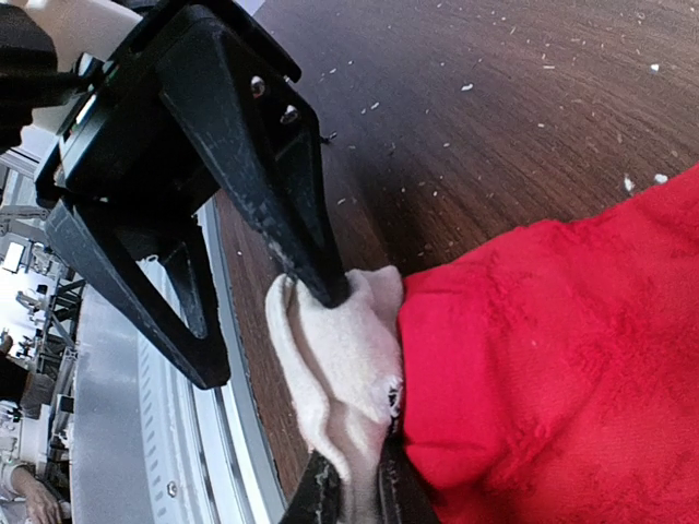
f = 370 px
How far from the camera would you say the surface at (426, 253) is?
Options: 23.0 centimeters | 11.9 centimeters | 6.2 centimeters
11.9 centimeters

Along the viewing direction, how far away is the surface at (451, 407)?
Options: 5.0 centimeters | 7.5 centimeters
7.5 centimeters

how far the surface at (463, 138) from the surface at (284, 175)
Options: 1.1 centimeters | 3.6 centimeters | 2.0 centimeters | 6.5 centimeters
6.5 centimeters

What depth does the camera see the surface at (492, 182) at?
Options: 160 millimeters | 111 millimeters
111 millimeters

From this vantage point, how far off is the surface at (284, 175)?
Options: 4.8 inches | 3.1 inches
4.8 inches

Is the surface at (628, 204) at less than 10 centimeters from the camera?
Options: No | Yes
Yes

